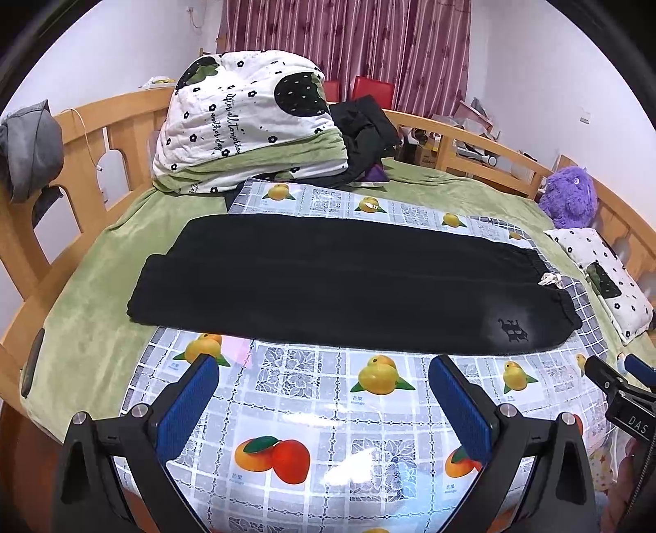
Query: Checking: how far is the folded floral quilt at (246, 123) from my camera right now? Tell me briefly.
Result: I'd say 58.1 cm.
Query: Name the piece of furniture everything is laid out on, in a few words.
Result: A wooden-framed bed
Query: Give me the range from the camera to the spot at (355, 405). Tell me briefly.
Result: I'd estimate 28.0 cm.
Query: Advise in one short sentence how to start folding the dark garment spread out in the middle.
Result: Smooth it flat, then grip the leg ends and fold them over toward the waistband.
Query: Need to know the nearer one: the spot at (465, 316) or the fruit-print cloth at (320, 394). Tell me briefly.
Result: That's the fruit-print cloth at (320, 394).
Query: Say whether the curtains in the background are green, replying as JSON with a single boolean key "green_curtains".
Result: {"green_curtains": false}
